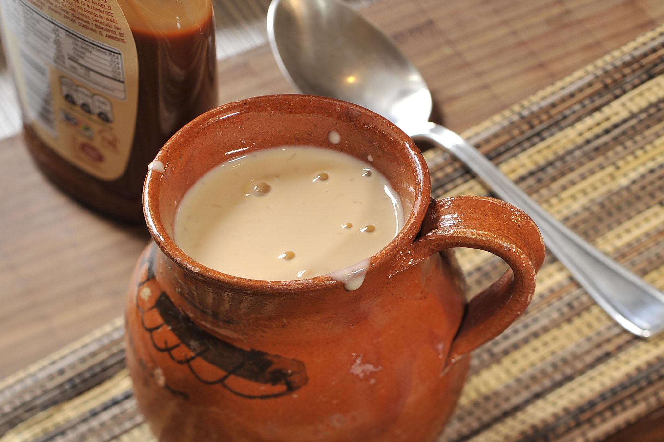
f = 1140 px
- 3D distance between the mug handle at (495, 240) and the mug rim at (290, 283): 2.1 in
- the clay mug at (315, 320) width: 4.5 in
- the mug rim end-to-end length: 2.9 in
